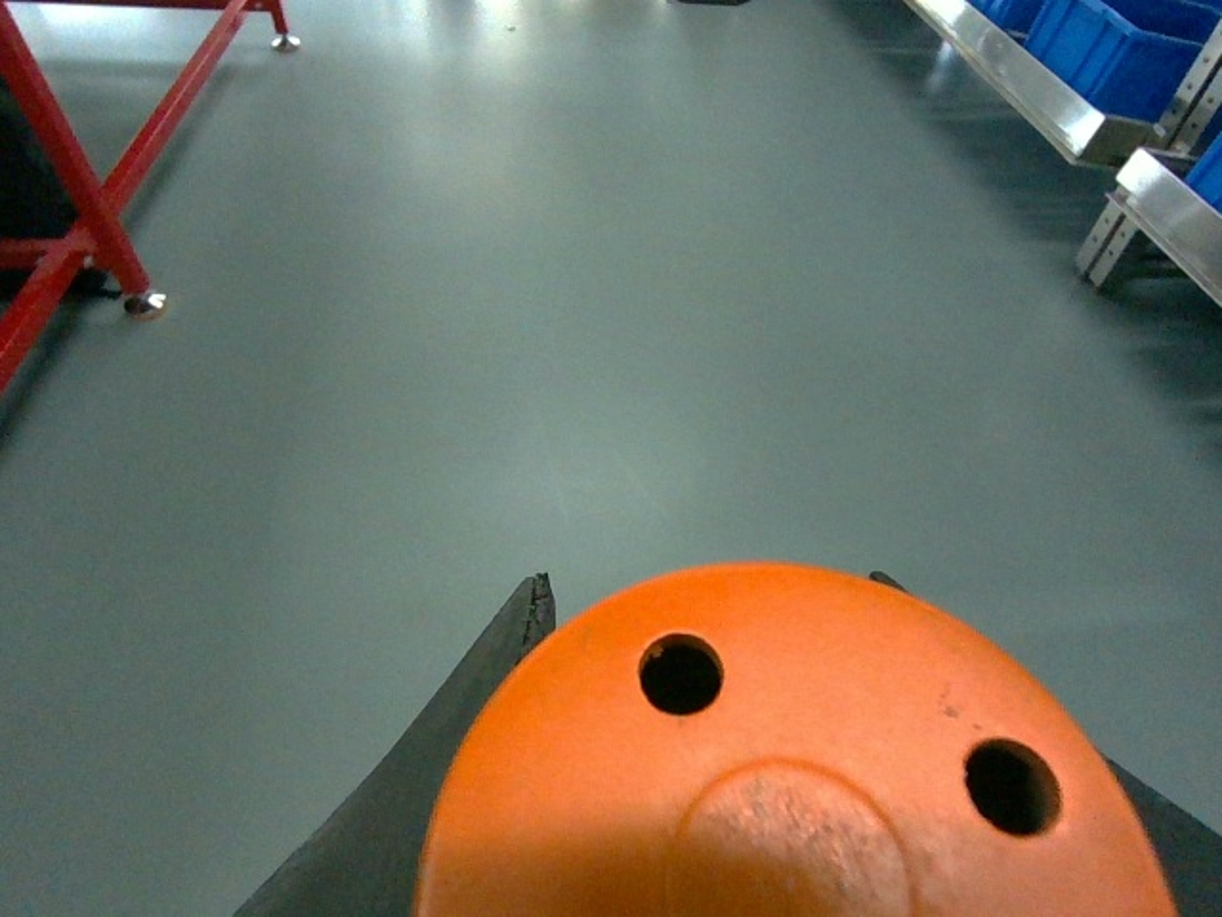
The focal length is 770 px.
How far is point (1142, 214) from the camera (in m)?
1.507
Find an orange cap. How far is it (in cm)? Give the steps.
Location: (793, 763)
Opposite edges: (464, 740), (1087, 740)
Apparent size = 1087 − 464 = 623 px
True size ≈ 5.7 cm
Distance from the camera = focal length × true size ÷ apparent size = 770 × 5.7 ÷ 623 = 7.0 cm
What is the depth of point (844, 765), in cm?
6.6
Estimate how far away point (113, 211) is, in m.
1.566
